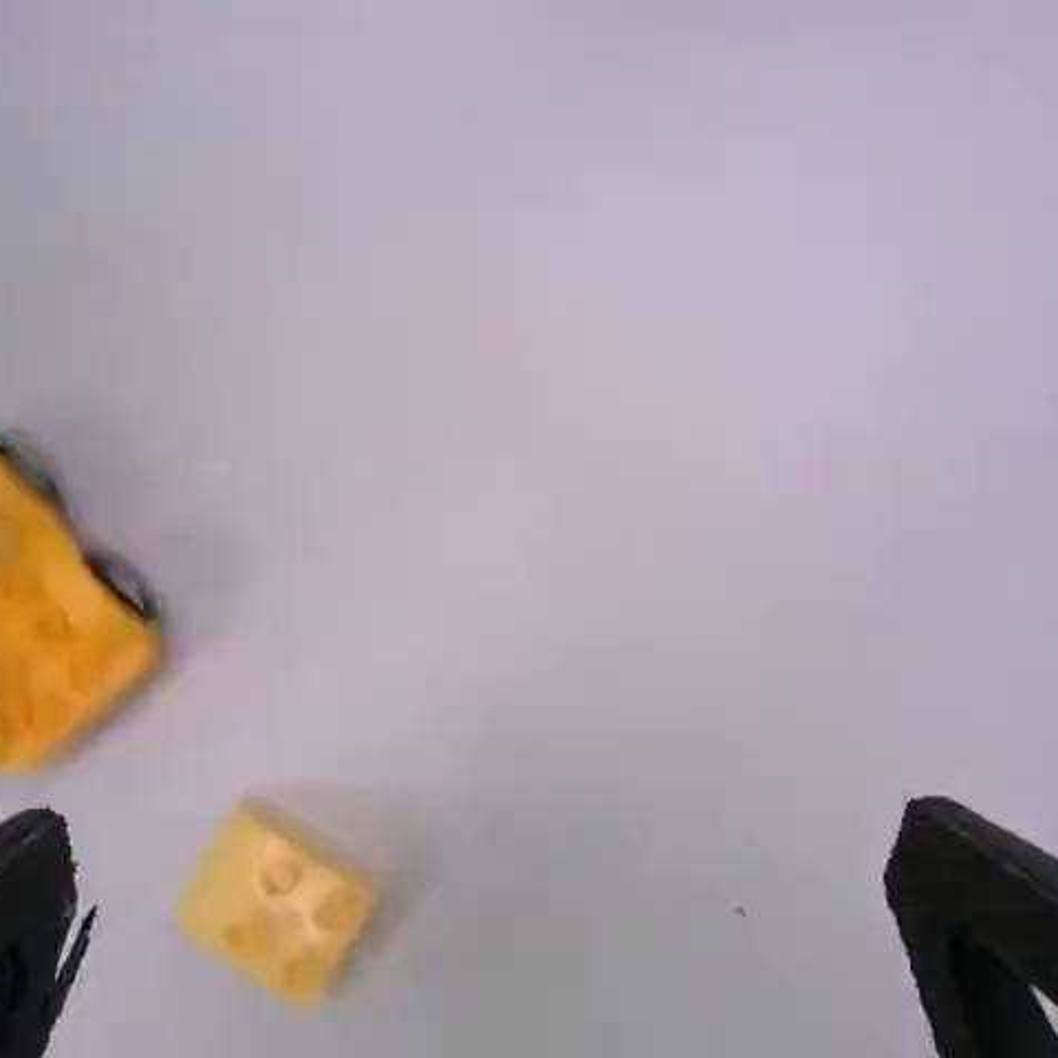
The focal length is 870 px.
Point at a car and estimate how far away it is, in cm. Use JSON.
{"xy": [18, 629], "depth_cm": 23.0}
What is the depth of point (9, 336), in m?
0.274
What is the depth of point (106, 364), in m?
0.271
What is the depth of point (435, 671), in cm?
24.9
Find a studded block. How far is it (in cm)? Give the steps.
Position in the image: (276, 900)
Opposite edges: (203, 850), (355, 952)
Apparent size = sqrt((355 - 203)^2 + (952 - 850)^2) = 183 px
Physical size ≈ 4.7 cm
Depth = focal length * physical size / apparent size = 870 * 4.7 / 183 = 22.3 cm
